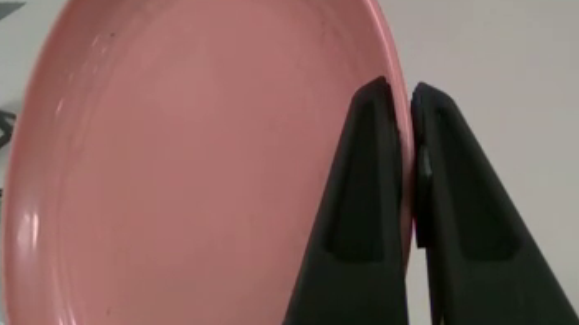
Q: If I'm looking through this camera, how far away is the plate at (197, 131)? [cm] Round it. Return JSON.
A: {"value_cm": 17}
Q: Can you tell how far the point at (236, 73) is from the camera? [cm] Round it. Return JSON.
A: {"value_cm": 16}
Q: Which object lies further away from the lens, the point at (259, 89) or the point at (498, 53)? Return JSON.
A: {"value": "point at (498, 53)"}
